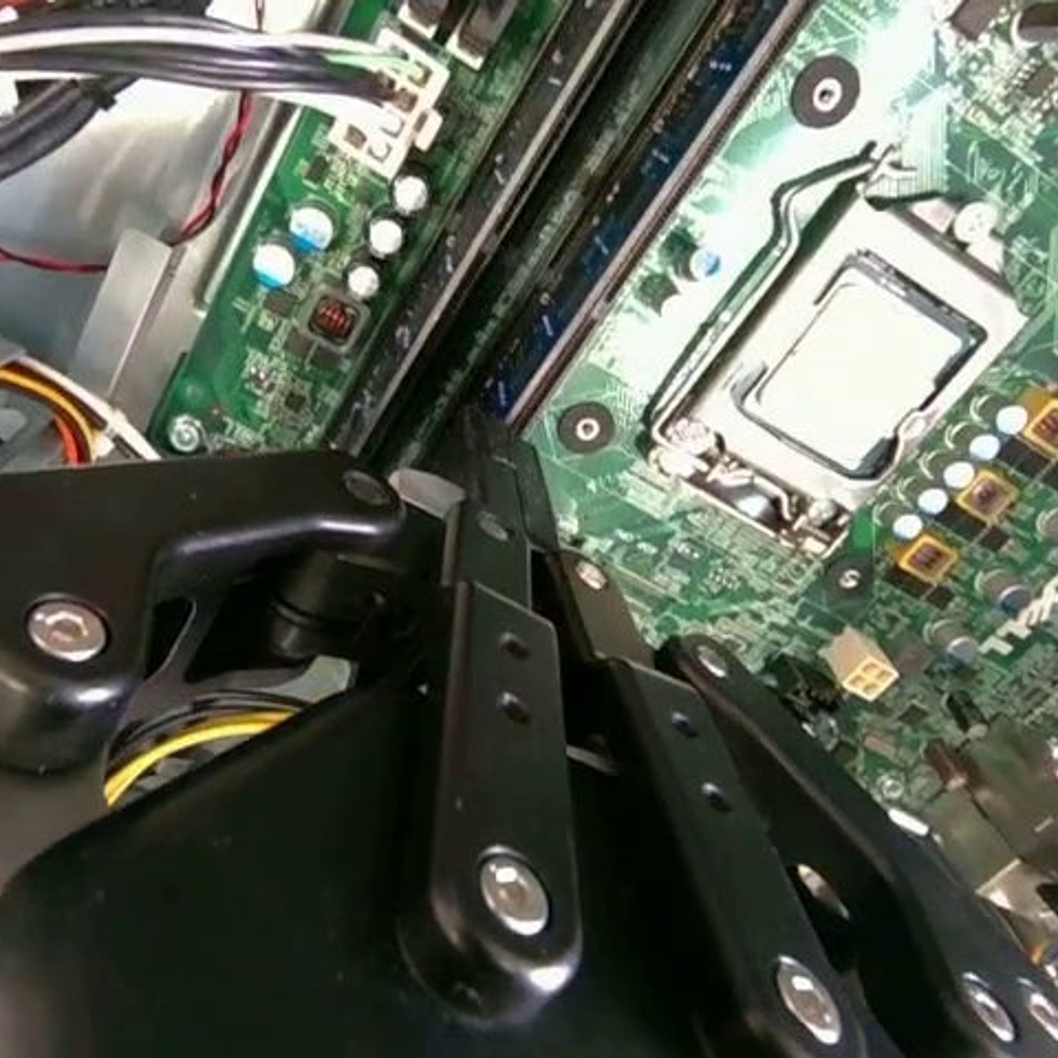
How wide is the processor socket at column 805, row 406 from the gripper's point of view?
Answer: 2.6 inches
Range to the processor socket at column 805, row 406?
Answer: 7.0 inches
